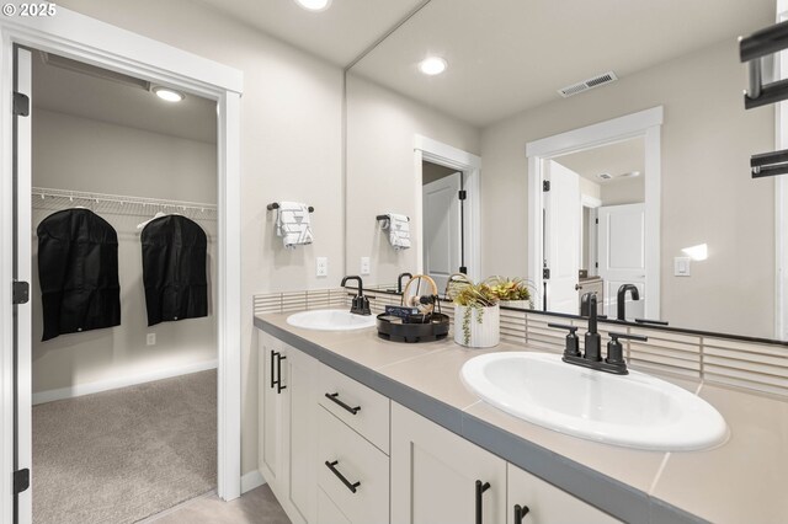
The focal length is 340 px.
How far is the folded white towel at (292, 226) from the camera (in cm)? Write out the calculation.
Opposite edges: (294, 201), (294, 246)
Physical size ≈ 24.5 cm
Size in pixels = 246 - 201 = 45 px
Depth = focal length * physical size / size in pixels = 340 * 24.5 / 45 = 185.1 cm
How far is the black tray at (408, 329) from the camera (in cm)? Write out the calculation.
Opposite edges: (376, 328), (449, 327)
Physical size ≈ 27.9 cm
Size in pixels = sqrt((449 - 376)^2 + (328 - 327)^2) = 73 px
Depth = focal length * physical size / size in pixels = 340 * 27.9 / 73 = 129.9 cm
